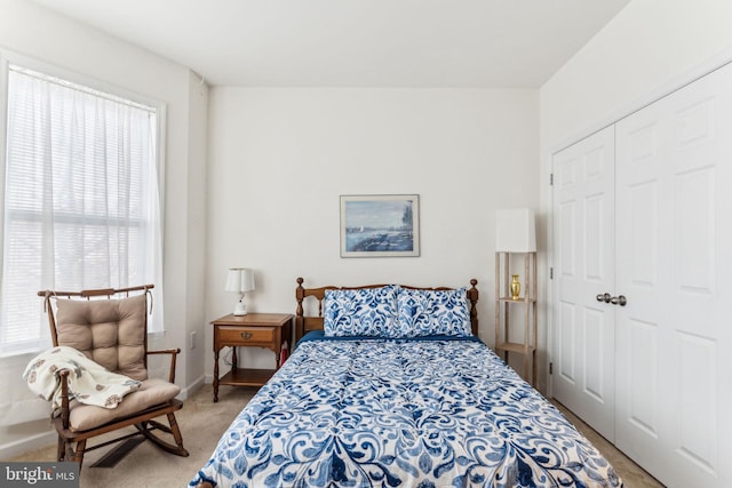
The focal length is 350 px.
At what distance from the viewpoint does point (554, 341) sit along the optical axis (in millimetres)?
3184

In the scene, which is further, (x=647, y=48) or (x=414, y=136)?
(x=414, y=136)

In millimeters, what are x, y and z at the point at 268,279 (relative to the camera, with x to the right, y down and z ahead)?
(-978, 355, 3490)

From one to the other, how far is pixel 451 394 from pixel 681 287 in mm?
1411

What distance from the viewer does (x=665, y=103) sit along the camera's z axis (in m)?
2.02

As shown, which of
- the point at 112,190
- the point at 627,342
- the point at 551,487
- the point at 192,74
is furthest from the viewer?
the point at 192,74

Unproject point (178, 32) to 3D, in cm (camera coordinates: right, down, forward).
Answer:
(-142, -161, 266)

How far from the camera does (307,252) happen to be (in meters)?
3.50

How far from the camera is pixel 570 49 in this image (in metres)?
2.81

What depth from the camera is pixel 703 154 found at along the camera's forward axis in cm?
180

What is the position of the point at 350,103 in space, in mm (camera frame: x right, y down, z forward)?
(-155, -1413, 3504)

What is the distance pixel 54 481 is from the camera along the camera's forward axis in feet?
5.95

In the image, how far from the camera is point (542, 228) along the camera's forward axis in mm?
3369

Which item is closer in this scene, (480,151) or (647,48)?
(647,48)

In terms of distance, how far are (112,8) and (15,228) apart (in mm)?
1615

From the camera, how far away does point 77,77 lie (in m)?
2.53

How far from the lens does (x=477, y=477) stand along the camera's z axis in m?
1.28

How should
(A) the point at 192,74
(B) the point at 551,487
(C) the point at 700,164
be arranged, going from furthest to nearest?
(A) the point at 192,74
(C) the point at 700,164
(B) the point at 551,487

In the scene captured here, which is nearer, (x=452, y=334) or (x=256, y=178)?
(x=452, y=334)

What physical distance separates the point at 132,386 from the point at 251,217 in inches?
71.6

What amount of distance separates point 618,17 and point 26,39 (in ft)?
13.0

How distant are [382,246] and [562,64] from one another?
2260mm

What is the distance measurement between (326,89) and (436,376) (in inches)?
113
